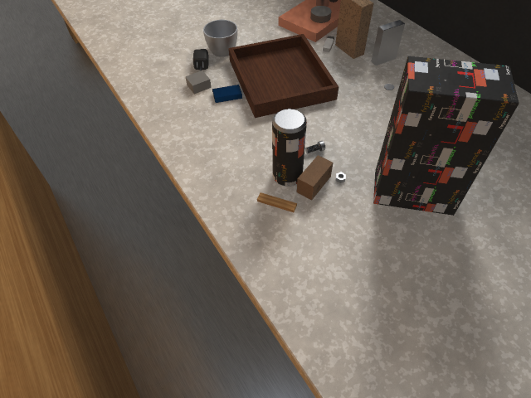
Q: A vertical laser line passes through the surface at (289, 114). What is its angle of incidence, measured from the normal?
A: ~0°.
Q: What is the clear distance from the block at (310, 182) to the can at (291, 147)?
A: ~0.7 cm.
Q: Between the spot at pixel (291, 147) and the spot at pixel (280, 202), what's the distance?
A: ~10.2 cm.
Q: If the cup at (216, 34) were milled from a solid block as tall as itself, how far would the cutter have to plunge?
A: ~5.1 cm.
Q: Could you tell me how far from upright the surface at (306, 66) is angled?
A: ~90°.
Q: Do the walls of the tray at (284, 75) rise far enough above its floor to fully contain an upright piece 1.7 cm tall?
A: Yes.
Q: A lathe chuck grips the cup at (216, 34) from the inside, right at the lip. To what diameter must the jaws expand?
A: ~7.2 cm.
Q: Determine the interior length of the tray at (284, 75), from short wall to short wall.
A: ~18.6 cm.
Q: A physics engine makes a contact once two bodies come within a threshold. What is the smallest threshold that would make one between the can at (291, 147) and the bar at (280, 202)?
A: ~3.0 cm.
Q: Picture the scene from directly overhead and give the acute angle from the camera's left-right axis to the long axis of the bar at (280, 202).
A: ~22°.
